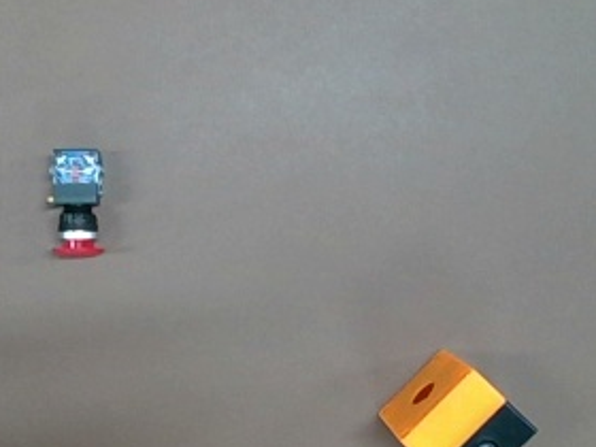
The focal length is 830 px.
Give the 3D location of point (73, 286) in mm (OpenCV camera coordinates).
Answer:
(-173, 48, 619)

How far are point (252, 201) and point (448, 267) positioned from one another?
0.158 meters

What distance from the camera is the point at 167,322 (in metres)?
0.630

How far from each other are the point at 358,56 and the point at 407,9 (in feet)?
0.158

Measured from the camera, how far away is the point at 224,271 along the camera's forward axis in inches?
24.93

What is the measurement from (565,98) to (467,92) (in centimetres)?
7.3

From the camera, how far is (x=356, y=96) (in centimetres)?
63.9

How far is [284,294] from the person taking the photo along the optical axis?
64.0 cm

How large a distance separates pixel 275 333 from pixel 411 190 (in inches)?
5.86

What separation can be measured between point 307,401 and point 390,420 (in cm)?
6.6

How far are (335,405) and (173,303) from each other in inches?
5.93

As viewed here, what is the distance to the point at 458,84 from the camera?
64.8 centimetres

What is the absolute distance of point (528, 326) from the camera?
2.182 ft

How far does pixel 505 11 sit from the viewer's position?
64.9cm

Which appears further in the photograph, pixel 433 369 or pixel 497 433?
pixel 433 369

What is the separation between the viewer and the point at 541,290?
66.5 cm

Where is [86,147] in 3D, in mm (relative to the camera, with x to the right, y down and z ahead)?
(-160, -57, 616)

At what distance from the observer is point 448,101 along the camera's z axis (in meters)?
0.648

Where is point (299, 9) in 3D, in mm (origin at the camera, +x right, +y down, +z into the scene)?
(-2, -155, 630)

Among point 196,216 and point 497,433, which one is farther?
point 196,216
